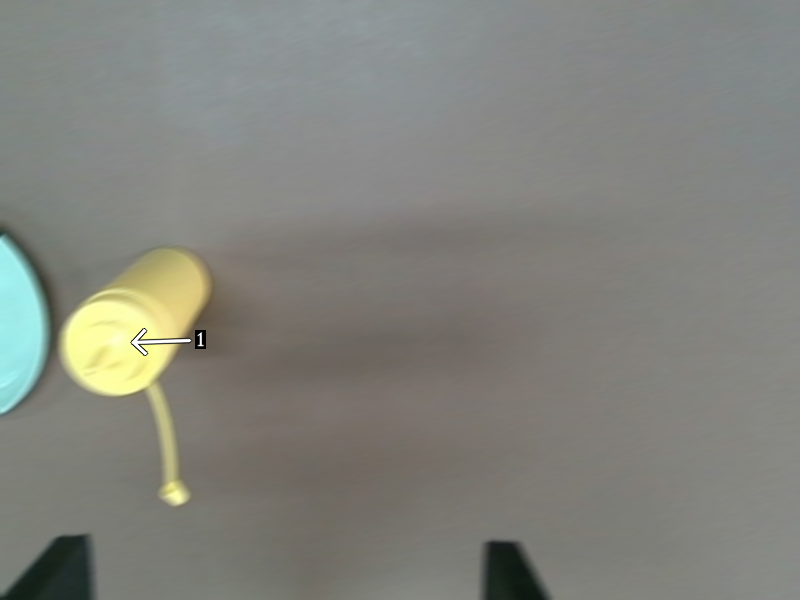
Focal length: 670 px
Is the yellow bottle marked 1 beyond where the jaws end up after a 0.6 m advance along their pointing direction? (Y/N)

N

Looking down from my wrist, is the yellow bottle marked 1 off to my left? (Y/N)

Y

